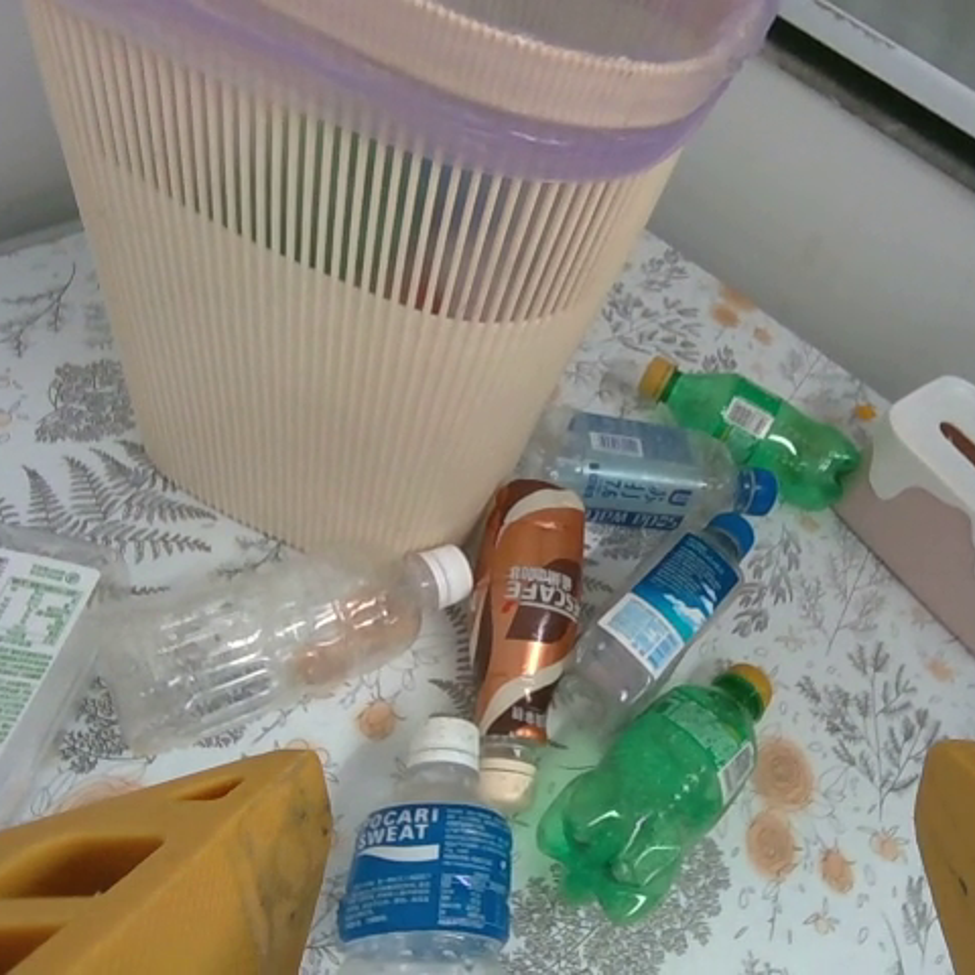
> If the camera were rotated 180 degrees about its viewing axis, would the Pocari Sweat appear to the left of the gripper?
no
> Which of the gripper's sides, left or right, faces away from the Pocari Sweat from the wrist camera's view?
right
